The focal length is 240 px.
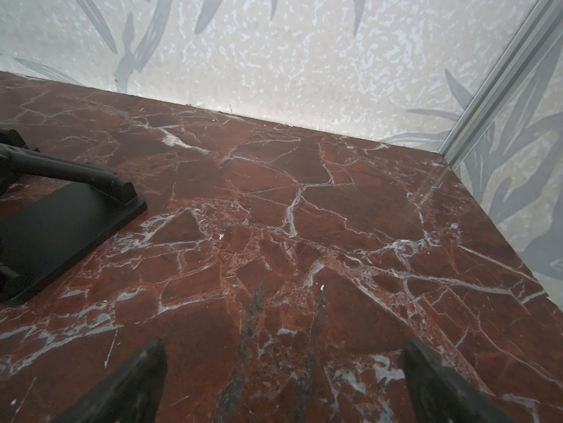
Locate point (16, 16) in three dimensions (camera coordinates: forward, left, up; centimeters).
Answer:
(35.2, 39.3, 27.1)

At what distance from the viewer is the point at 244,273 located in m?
0.202

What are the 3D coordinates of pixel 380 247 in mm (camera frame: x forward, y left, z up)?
(251, -104, -36)

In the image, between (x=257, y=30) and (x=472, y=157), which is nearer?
(x=257, y=30)

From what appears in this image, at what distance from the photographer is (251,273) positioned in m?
0.203

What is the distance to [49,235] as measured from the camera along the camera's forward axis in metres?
0.187

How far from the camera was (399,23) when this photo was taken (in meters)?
0.349

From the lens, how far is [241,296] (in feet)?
0.619

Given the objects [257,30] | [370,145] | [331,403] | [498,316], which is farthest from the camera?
[370,145]

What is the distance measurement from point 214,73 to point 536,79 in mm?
480

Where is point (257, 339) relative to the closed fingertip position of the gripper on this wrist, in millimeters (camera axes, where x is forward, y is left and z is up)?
(76, 16, -35)

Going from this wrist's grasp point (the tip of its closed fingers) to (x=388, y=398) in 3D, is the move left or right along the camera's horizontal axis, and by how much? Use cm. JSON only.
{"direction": "right", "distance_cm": 7.4}

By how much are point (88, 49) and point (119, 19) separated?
0.075 metres

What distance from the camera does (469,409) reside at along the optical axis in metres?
0.061

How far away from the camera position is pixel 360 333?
18.6cm

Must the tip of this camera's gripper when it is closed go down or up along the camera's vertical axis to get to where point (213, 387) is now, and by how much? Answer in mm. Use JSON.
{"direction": "down", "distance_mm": 51}

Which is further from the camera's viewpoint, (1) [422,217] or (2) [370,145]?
(2) [370,145]

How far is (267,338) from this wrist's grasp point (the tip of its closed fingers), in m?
0.085

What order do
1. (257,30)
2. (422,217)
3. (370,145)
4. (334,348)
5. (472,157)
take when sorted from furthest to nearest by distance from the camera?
(472,157), (370,145), (257,30), (422,217), (334,348)

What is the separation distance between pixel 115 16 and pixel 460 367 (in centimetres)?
56.6

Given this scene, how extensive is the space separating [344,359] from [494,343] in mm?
138

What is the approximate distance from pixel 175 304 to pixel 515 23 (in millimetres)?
549

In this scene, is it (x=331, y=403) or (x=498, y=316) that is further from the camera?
(x=498, y=316)

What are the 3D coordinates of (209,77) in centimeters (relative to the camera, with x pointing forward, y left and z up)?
(40.0, 12.1, 20.9)

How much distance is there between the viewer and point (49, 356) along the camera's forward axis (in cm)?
14.3

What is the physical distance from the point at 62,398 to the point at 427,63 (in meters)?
0.536

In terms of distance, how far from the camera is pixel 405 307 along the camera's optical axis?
0.208m
